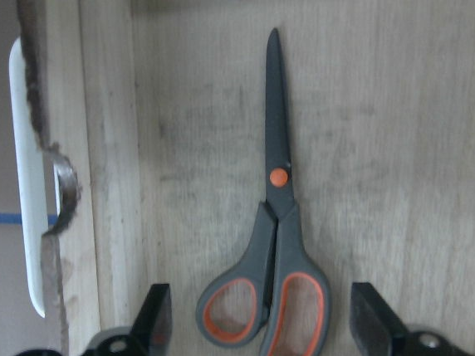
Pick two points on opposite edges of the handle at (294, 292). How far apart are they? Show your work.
Physical span ≈ 3.2 cm
Endpoints: (273, 290), (330, 298)
Span in pixels = √((330 − 273)² + (298 − 290)²) = 58 px
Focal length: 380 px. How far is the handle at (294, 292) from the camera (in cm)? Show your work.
Depth = focal length × physical span ÷ span in pixels = 380 × 3.2 ÷ 58 = 21.0 cm
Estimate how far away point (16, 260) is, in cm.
35.2
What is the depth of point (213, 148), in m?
0.23
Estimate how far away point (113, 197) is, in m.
0.21
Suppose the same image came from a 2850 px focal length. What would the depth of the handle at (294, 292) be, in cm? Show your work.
Depth = focal length × physical span ÷ span in pixels = 2850 × 3.2 ÷ 58 = 157.2 cm
